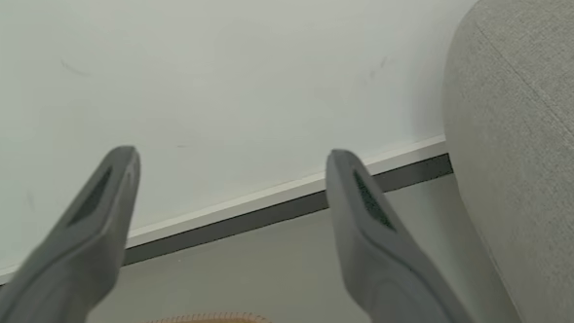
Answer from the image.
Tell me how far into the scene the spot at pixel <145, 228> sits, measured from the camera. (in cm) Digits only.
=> 78
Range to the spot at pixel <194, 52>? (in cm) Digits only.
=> 59
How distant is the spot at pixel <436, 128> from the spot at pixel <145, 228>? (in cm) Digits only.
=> 48
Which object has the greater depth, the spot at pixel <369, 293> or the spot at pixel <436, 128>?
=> spot at pixel <436, 128>
